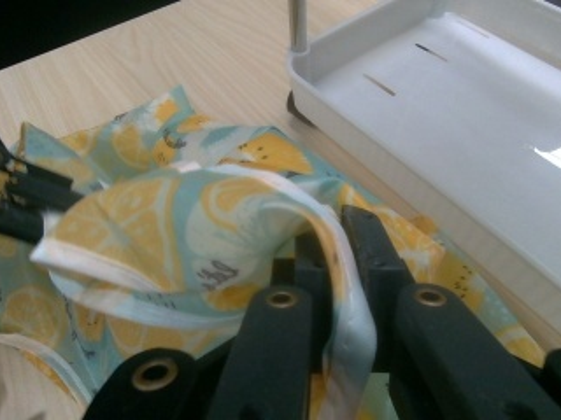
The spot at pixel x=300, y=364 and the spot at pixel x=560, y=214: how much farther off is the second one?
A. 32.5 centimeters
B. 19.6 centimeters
B
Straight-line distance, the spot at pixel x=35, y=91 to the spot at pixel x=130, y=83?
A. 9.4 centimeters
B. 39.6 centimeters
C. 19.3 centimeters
A
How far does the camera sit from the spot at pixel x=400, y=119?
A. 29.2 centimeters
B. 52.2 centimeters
A
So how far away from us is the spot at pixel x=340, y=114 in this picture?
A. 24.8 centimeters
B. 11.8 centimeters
A
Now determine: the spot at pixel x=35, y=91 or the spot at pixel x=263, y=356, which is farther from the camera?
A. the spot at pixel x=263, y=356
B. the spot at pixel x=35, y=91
B
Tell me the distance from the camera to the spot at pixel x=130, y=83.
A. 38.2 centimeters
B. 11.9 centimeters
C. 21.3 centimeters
A
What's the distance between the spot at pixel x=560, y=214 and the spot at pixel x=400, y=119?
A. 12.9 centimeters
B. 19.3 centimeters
A
